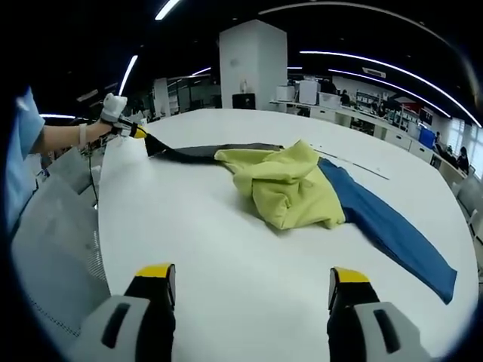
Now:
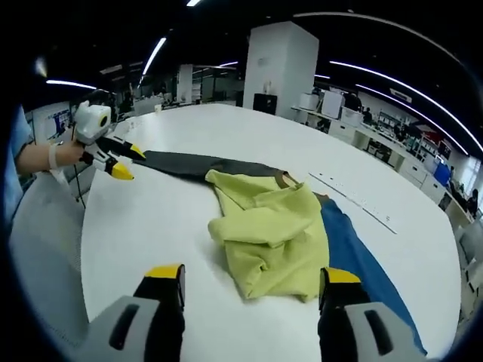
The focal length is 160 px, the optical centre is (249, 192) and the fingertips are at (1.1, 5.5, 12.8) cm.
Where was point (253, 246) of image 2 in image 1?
[275, 183]
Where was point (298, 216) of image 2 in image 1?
[302, 162]
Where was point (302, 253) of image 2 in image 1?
[312, 193]
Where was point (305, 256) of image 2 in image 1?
[316, 193]
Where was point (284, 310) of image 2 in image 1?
[314, 236]
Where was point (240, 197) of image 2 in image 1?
[249, 164]
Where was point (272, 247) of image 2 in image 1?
[289, 183]
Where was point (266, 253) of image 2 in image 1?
[286, 189]
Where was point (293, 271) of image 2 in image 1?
[309, 205]
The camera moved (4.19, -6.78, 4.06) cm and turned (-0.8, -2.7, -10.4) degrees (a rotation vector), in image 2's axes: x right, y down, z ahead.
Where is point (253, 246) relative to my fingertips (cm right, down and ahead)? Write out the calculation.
Same point in image 1: (275, 183)
Lens distortion: small
With the camera's turn undone = (275, 183) rotated by (0.8, 2.7, 10.4) degrees = (284, 186)
Disparity in y = 186 − 246 = -60 px
Pixels from centre = 186 − 192 = -6 px
Depth = (focal length × move down − pixels from centre × move ahead) ÷ disparity = (160 × (-6.78) − (-6) × 4.06) ÷ (-60) = (-1084.8 − (-24.36)) ÷ (-60) = -1060.44 ÷ (-60) = 17.7 cm
Right of the camera ≈ 0.5 cm
Down from the camera ≈ 6.2 cm
From the fingertips = (right, down, depth) − fingertips = (0.5, 6.2, 17.7) − (1.1, 5.5, 12.8) = (-0.6, 0.7, 4.9) cm
If I closed now, would that point be between the fingertips? no
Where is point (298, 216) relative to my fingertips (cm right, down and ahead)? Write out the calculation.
Same point in image 1: (302, 162)
Lens distortion: small
With the camera's turn undone = (302, 162) rotated by (0.8, 2.7, 10.4) degrees = (315, 170)
Disparity in y = 170 − 216 = -46 px
Pixels from centre = 170 − 192 = -22 px
Depth = (focal length × move down − pixels from centre × move ahead) ÷ disparity = (160 × (-6.78) − (-22) × 4.06) ÷ (-46) = (-1084.8 − (-89.32)) ÷ (-46) = -995.48 ÷ (-46) = 21.6 cm
Right of the camera ≈ 6.9 cm
Down from the camera ≈ 3.4 cm
From the fingertips = (right, down, depth) − fingertips = (6.9, 3.4, 21.6) − (1.1, 5.5, 12.8) = (5.8, -2.1, 8.8) cm
If I closed now, would that point be between the fingertips? no
